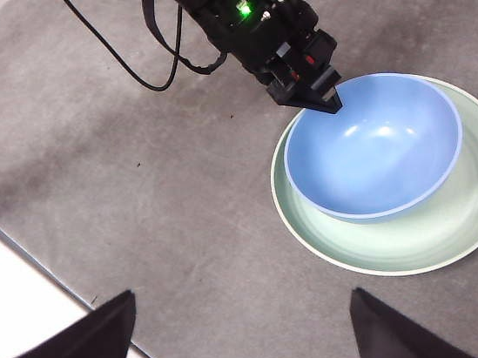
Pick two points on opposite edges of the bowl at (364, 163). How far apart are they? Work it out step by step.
Physical size ~ 13.7 cm
Opposite edges: (305, 198), (446, 95)
Apparent size = sqrt((446 - 305)**2 + (198 - 95)**2) = 175 px
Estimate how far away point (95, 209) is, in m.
0.447
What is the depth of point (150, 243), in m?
0.407
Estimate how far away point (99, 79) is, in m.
0.540
